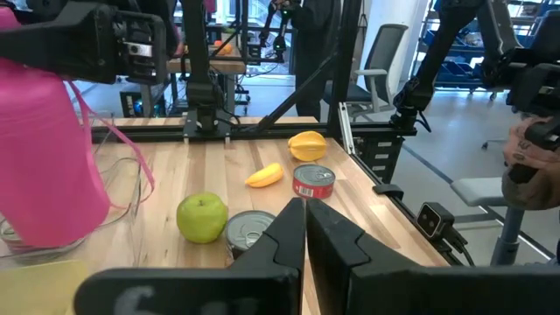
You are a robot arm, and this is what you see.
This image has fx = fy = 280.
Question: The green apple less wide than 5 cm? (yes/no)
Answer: No

